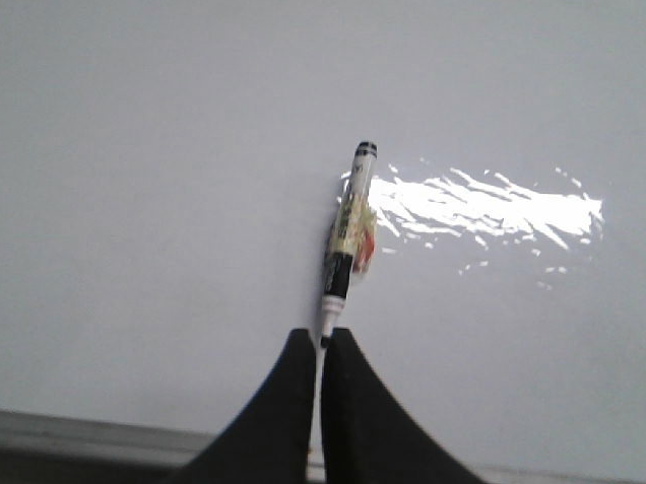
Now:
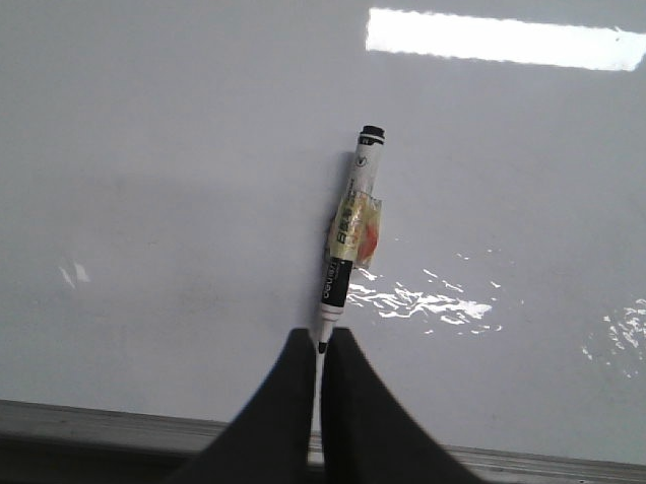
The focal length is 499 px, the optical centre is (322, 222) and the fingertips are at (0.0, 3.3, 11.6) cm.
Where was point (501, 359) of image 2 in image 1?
[501, 366]
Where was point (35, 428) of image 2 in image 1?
[12, 440]
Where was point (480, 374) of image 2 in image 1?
[482, 382]
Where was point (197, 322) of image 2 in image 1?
[198, 325]
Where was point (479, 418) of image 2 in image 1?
[485, 429]
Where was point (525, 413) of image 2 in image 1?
[532, 424]
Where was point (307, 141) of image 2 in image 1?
[308, 165]
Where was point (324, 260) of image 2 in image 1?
[325, 264]
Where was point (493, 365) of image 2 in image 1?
[493, 372]
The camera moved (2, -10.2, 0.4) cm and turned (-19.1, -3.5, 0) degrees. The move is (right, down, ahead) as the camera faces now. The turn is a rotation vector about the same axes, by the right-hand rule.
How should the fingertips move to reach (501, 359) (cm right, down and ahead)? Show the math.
In image 1: (501, 366)
Lens distortion: small
With the camera's turn undone = (501, 366) rotated by (19.1, 3.5, 0) degrees = (529, 197)
Disparity in y = 197 - 359 = -162 px
Pixels from centre = 197 - 222 = -25 px
Depth = (focal length · move down - pixels from centre · move ahead) / disparity = (499 · (-10.2) - (-25) · 0.4) / (-162) = (-5089.8 - (-10)) / (-162) = -5079.8 / (-162) = 31.4 cm
Right of the camera ≈ 11.1 cm
Down from the camera ≈ 8.6 cm
Offset = (right, down, depth) - fingertips = (11.1, 8.6, 31.4) - (0.0, 3.3, 11.6) = (11.1, 5.3, 19.8) cm
Would closing now pinch that exact spot? no
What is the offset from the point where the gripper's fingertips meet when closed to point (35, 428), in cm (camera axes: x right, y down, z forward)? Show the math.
In image 1: (12, 440)
Lens distortion: small
With the camera's turn undone = (12, 440) rotated by (19.1, 3.5, 0) degrees = (75, 257)
Disparity in y = 257 - 428 = -171 px
Pixels from centre = 257 - 222 = 35 px
Depth = (focal length · move down - pixels from centre · move ahead) / disparity = (499 · (-10.2) - 35 · 0.4) / (-171) = (-5089.8 - 14) / (-171) = -5103.8 / (-171) = 29.8 cm
Right of the camera ≈ -17.0 cm
Down from the camera ≈ 12.2 cm
Offset = (right, down, depth) - fingertips = (-17.0, 12.2, 29.8) - (0.0, 3.3, 11.6) = (-17.0, 8.9, 18.2) cm
Would closing now pinch that exact spot? no
